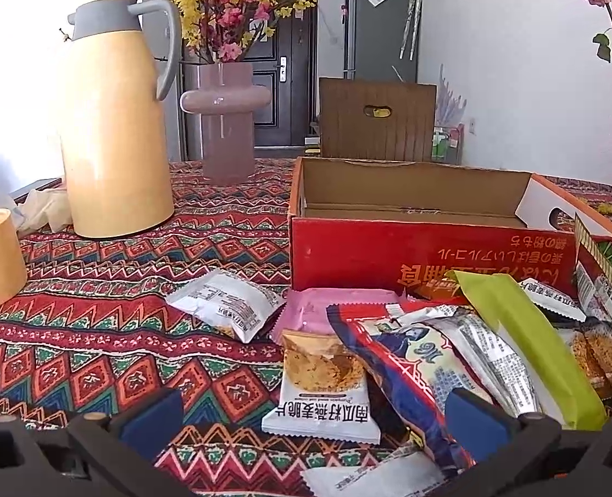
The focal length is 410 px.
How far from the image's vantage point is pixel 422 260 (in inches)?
12.47

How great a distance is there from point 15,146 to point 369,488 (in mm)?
3436

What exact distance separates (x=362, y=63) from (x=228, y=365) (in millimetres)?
3168

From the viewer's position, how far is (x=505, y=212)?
0.530m

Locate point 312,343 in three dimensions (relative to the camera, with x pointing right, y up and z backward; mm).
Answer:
(4, -57, -244)

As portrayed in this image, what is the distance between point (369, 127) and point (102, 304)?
3.846 ft

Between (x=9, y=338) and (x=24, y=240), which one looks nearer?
(x=9, y=338)

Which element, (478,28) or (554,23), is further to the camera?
(478,28)

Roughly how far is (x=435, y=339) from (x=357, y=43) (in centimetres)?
320.3

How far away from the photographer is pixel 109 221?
44.8cm

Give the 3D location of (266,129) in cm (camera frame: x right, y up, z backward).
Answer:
(-48.1, 144.7, -481.8)

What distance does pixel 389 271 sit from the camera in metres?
0.322

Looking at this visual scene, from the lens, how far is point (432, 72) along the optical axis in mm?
2619

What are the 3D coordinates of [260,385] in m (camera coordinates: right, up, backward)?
(-0.029, -0.084, -0.244)

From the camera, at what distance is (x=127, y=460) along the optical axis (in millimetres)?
68

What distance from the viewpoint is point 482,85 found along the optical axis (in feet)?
5.941

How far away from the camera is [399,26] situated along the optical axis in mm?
2829

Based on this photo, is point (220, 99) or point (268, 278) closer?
point (268, 278)

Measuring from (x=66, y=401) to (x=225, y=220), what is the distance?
30.7cm

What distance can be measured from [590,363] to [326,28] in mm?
4880

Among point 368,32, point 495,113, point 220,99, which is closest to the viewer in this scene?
point 220,99

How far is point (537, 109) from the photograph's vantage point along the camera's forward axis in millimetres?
1326

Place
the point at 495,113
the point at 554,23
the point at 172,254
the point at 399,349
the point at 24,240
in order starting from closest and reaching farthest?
the point at 399,349
the point at 172,254
the point at 24,240
the point at 554,23
the point at 495,113
